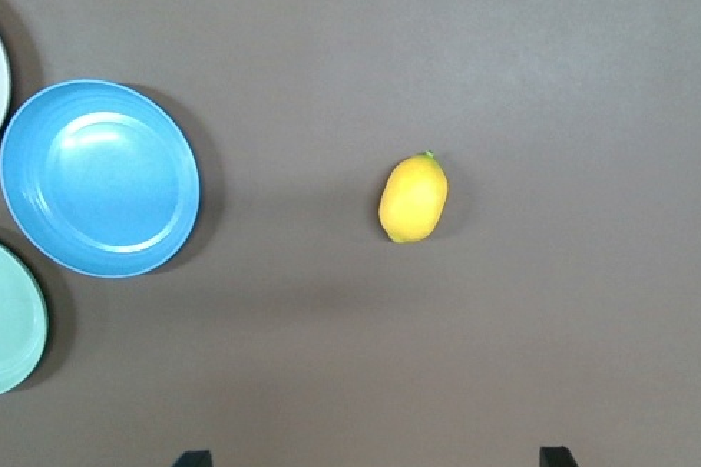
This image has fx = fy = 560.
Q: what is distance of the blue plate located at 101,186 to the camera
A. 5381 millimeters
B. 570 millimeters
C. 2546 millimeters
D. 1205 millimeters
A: B. 570 millimeters
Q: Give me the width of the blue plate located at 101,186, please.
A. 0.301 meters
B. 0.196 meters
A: B. 0.196 meters
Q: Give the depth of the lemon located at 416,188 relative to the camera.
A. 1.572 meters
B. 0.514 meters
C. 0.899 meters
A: B. 0.514 meters
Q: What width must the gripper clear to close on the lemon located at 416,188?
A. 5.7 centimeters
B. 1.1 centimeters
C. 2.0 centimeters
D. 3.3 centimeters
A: A. 5.7 centimeters
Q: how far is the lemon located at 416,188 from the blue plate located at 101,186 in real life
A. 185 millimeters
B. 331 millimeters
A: B. 331 millimeters
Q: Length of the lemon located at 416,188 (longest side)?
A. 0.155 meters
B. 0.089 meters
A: B. 0.089 meters
